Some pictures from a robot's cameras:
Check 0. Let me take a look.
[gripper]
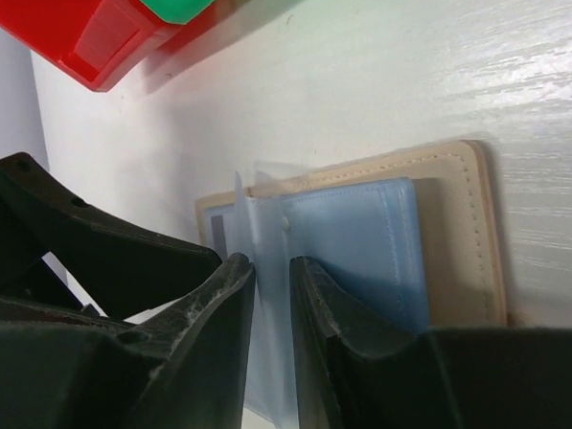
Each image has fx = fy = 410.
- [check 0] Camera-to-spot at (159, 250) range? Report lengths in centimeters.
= 18.8
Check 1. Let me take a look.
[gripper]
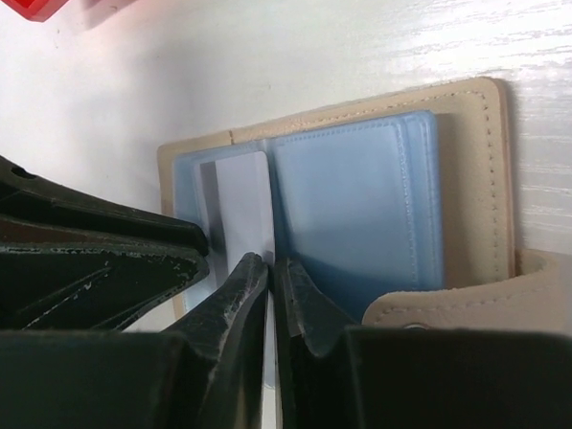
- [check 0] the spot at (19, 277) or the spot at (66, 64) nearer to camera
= spot at (19, 277)
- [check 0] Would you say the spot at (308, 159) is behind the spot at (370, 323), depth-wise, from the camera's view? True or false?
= true
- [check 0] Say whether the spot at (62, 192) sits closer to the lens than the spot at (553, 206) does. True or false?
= false
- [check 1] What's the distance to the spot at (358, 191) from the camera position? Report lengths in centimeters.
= 12.2
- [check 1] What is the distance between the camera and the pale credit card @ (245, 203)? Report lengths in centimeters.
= 16.2
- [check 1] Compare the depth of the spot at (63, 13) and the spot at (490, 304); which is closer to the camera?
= spot at (490, 304)
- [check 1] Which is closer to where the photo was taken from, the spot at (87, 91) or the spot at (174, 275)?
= spot at (174, 275)
